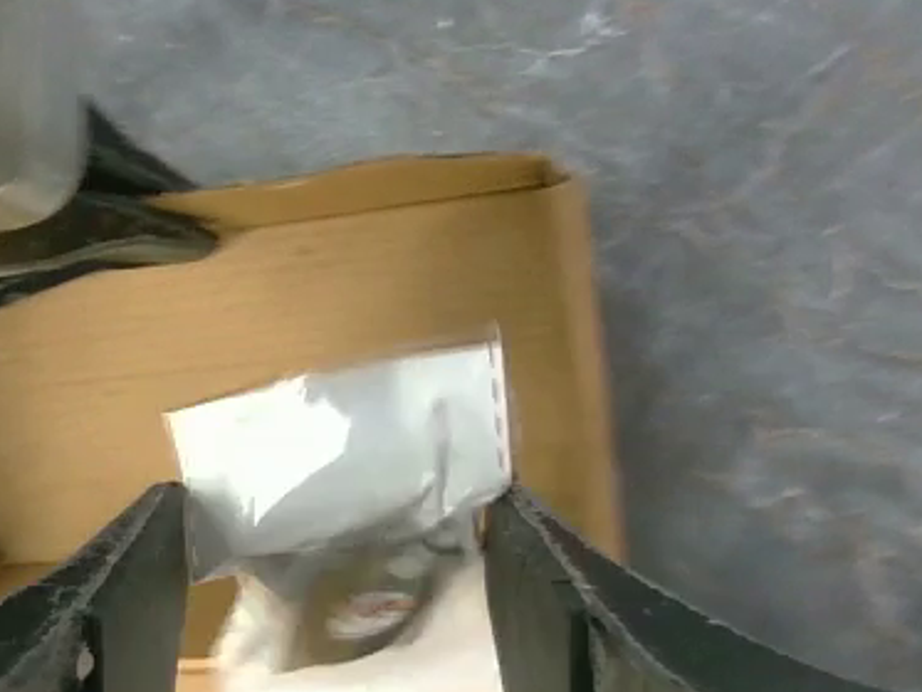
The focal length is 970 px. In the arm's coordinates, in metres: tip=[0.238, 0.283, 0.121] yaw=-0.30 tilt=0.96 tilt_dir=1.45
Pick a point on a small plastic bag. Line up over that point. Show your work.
Small plastic bag: at (339, 485)
Where the gripper would land: (334, 507)
Offset right in the picture ≈ 0.003 m
Offset up in the picture ≈ 0.004 m
Picture right, in the arm's axes = (cos(yaw), sin(yaw)) = (cos(-0.30), sin(-0.30)) = (0.955, -0.296)
Picture up, in the arm's axes = (-sin(yaw), cos(yaw)) = (0.296, 0.955)
Move = offset right × picture right + offset up × picture up = 0.003 × (0.955, -0.296) + 0.004 × (0.296, 0.955) = (0.004, 0.003) m
Goal = tip + move = (0.238, 0.283) + (0.004, 0.003) = (0.242, 0.286) m
Distance to move = √(0.004² + 0.003²) = 0.005 m
Lined up already (within 0.02 m)? 0.005 < 0.02, so yes
